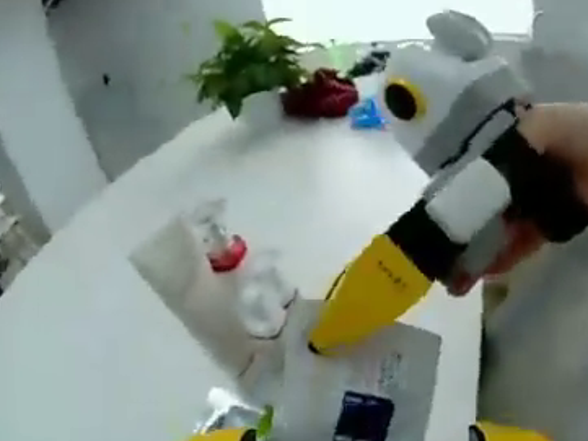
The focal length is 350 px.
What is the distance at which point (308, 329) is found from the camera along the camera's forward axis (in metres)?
0.128

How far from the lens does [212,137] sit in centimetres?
119.2

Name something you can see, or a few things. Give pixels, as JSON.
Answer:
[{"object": "clear red-collared skincare bottles", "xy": [227, 249]}]

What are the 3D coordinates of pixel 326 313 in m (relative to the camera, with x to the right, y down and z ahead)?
(0.012, 0.033, 0.121)

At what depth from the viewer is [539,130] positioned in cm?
13.6

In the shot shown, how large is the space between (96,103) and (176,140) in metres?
2.230

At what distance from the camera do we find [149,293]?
49.8 cm

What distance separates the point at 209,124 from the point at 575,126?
1430mm

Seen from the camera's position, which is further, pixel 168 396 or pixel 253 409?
pixel 168 396

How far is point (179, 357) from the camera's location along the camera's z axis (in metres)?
0.370

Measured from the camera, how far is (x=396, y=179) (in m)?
0.582

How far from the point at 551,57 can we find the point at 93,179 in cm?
320.9

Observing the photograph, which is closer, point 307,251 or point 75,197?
point 307,251

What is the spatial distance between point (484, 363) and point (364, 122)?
67.4cm

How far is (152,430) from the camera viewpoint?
291 mm

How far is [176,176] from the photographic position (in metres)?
0.934

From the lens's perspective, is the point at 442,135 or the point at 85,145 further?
the point at 85,145

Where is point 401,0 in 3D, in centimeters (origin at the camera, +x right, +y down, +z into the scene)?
(58.5, -142.7, 178.8)
